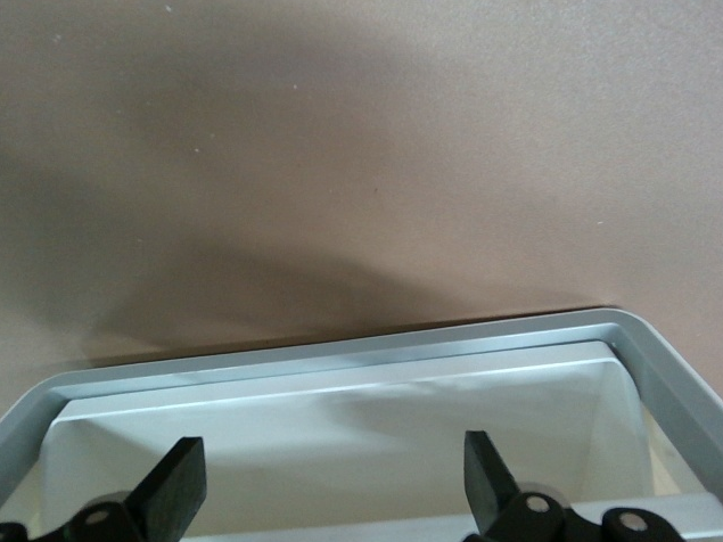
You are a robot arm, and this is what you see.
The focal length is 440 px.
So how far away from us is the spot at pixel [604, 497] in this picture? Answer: 199 mm
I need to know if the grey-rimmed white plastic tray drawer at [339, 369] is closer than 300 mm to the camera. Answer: yes
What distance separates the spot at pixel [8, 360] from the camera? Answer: 231 mm
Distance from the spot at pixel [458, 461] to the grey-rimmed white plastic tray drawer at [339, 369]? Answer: 72 mm
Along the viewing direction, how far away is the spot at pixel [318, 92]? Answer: 155 mm
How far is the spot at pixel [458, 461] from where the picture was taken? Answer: 207 mm
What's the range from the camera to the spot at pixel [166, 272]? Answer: 198 mm
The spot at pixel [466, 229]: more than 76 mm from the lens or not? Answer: yes
